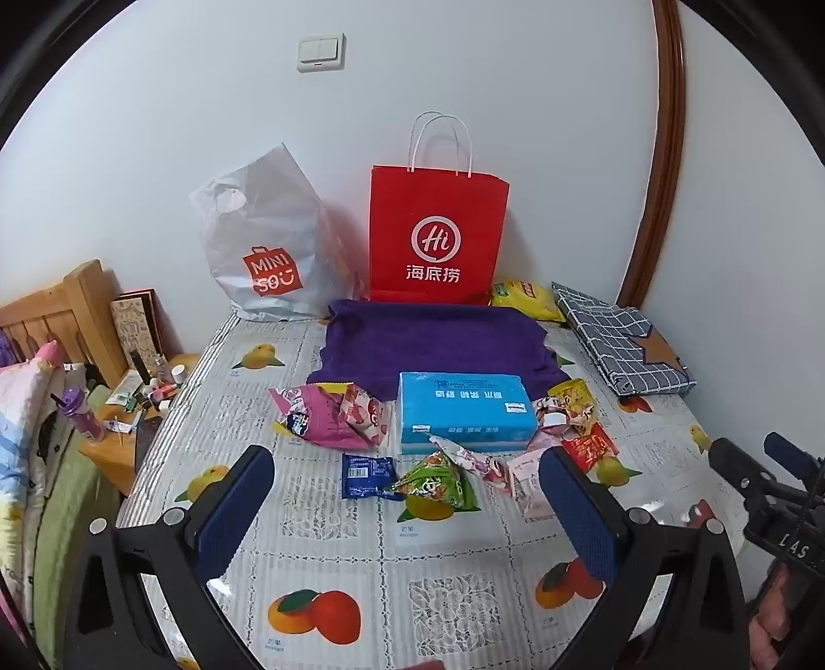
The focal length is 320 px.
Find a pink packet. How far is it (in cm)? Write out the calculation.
Position in the image: (310, 410)
Edges: (309, 442), (328, 393)
Size in pixels = √((328 - 309)² + (442 - 393)²) = 53 px
True size ≈ 5.7 cm
Distance from the camera = focal length × true size / size in pixels = 320 × 5.7 / 53 = 34.4 cm
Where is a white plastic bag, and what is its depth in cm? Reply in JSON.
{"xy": [273, 250], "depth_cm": 45.7}
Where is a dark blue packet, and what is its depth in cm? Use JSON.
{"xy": [365, 475], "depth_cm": 31.1}
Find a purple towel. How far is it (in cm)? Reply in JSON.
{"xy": [374, 340], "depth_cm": 52.4}
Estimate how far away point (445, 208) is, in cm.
48.0
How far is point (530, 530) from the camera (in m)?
0.28
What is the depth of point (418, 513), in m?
0.29
